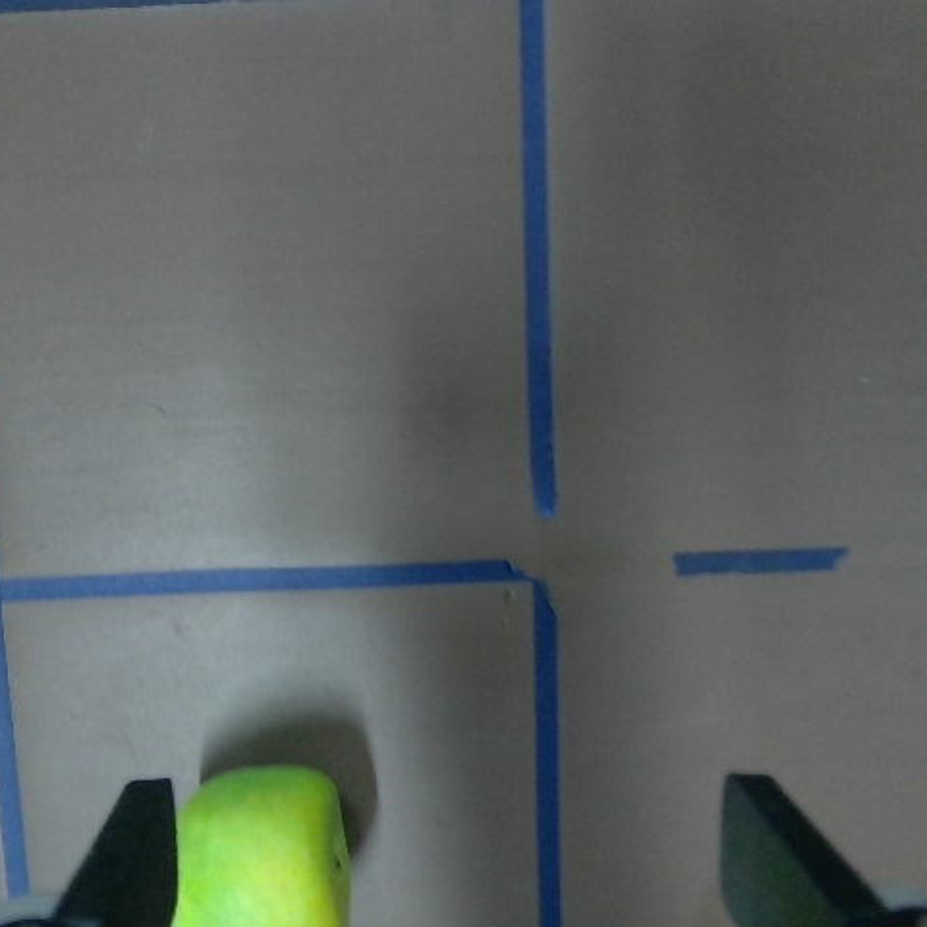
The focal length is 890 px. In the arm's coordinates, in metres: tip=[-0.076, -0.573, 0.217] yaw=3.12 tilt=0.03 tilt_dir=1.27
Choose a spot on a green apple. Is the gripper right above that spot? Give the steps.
Green apple: pixel (259, 831)
Where the gripper would land: (417, 532)
Offset right in the image: about -0.062 m
Offset up in the image: about -0.102 m
Image right, in the arm's axes = (cos(yaw), sin(yaw)) = (cos(3.12), sin(3.12)) = (-1.000, 0.022)
Image up, in the arm's axes = (-sin(yaw), cos(yaw)) = (-0.022, -1.000)
Move = offset right * image right + offset up * image up = -0.062 * (-1.000, 0.022) + (-0.102) * (-0.022, -1.000) = (0.064, 0.101) m
New position = tip + move = (-0.076, -0.573) + (0.064, 0.101) = (-0.012, -0.472) m
Length of the move = sqrt(0.064^2 + 0.101^2) = 0.120 m
Lined up (within 0.02 m)? 0.120 >= 0.02, so no
